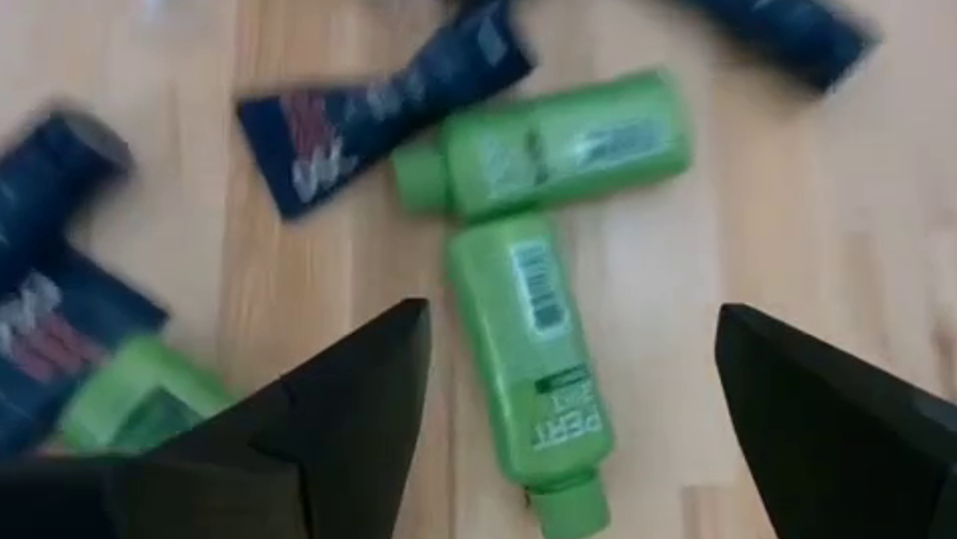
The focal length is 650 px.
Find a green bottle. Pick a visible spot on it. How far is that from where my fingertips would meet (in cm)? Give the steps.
Where the fingertips would meet: at (577, 328), depth ≈ 10.9 cm
Green bottle: at (549, 421), depth ≈ 19.3 cm
Forward = object depth - fingertip depth = 19.3 - 10.9 = 8.4 cm
Right of the fingertips ≈ 0.0 cm
Down from the fingertips ≈ 4.2 cm
Total distance = √(forward² + right² + down²) = √(8.4² + 0.0² + 4.2²) = 9.4 cm
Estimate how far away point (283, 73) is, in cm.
23.3
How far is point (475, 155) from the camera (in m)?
0.209
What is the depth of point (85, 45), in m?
0.229
